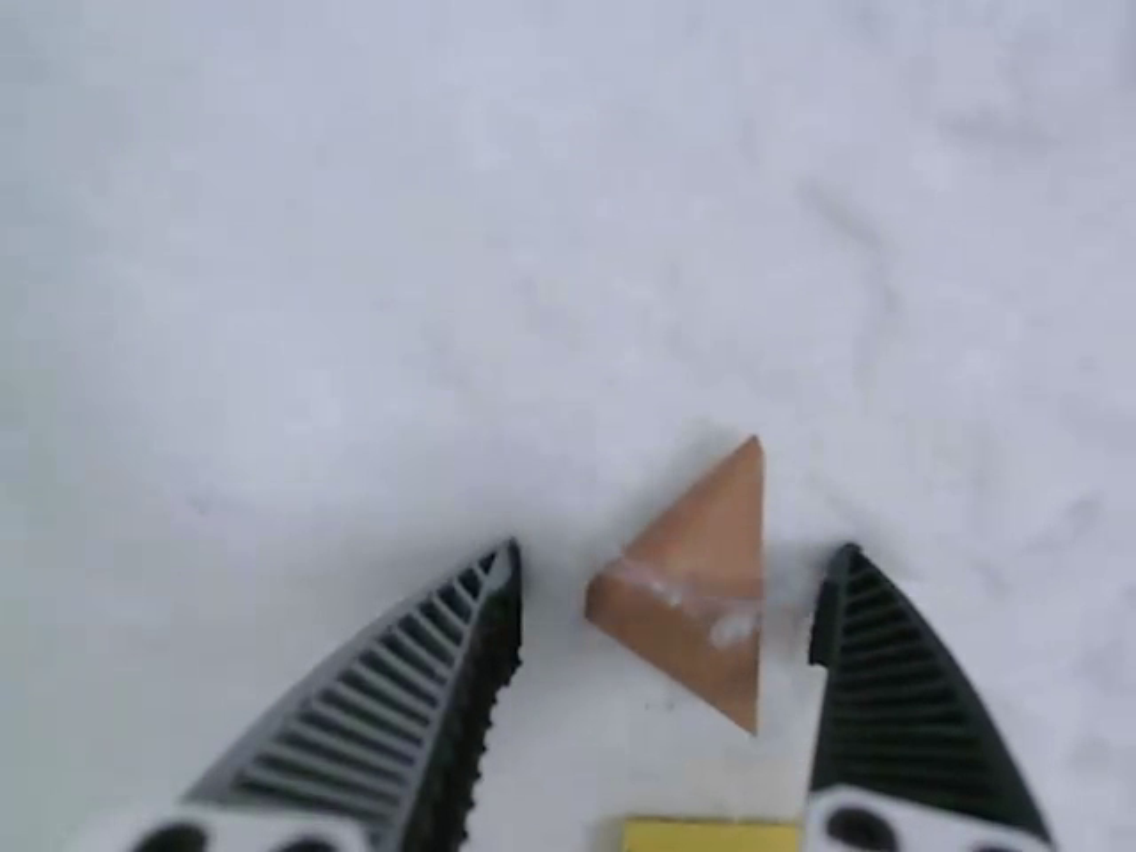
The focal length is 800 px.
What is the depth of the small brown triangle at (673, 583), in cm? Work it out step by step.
Actual size ≈ 2.6 cm
Opposite edges: (590, 582), (762, 585)
Apparent size = √((762 − 590)² + (585 − 582)²) = 172 px
Distance from the camera = focal length × actual size ÷ apparent size = 800 × 2.6 ÷ 172 = 12.1 cm
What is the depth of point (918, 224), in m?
0.10
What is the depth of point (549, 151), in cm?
9.2
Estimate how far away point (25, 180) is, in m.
0.09
